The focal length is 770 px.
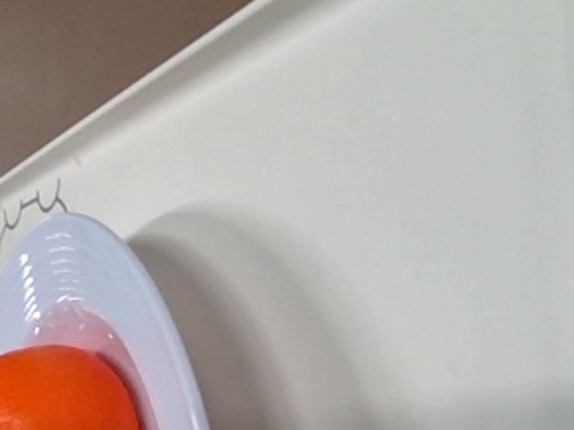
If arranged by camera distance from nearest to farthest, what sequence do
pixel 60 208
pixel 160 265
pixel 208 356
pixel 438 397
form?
pixel 438 397
pixel 208 356
pixel 160 265
pixel 60 208

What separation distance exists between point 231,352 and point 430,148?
0.091 m

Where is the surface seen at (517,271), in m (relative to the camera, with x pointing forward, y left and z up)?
(0.150, -0.043, -0.011)

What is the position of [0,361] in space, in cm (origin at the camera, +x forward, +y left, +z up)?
(24.4, 9.6, -4.9)

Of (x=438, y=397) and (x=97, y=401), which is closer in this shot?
(x=438, y=397)

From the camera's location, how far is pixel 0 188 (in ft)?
1.284

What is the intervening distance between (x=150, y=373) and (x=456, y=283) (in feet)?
0.265

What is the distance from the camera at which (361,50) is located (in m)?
0.189

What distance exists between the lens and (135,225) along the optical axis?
28.2 cm

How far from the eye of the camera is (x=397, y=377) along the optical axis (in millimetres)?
172

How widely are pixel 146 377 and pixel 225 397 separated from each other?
1.49 inches

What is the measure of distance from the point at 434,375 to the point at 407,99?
0.061 metres

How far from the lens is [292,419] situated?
200 mm

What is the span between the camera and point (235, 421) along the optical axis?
8.71 inches

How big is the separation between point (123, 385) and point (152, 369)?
0.202 feet

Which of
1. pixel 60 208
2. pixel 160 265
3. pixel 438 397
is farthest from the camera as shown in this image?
pixel 60 208

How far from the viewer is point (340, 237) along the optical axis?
19.1 centimetres

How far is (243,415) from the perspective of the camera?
0.218 m

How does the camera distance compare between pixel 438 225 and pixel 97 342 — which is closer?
pixel 438 225

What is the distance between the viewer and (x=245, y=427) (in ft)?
0.710

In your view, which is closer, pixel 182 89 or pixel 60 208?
pixel 182 89

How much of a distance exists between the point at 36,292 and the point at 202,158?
0.083 metres

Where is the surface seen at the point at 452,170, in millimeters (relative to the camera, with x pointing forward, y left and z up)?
(165, -33, 9)
